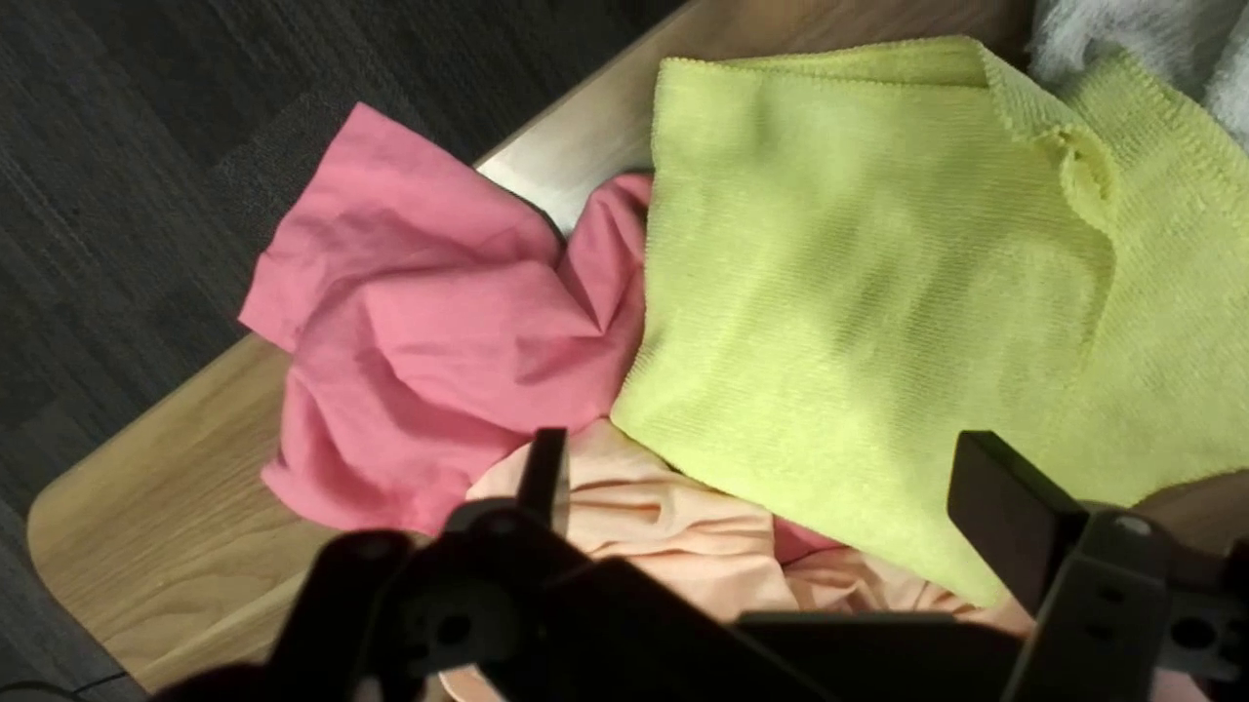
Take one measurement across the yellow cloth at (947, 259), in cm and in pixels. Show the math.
Real span ≈ 18.6 cm
Opposite edges: (916, 572), (970, 40)
Apparent span = √((970 − 916)² + (572 − 40)²) = 535 px
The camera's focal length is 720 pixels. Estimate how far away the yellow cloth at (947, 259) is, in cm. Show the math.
Distance = focal length × real span / apparent span = 720 × 18.6 / 535 = 25.0 cm
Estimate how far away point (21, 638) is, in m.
1.432
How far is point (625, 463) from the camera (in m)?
0.267
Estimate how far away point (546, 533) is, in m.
0.113
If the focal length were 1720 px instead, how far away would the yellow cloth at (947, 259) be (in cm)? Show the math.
Distance = focal length × real span / apparent span = 1720 × 18.6 / 535 = 59.8 cm
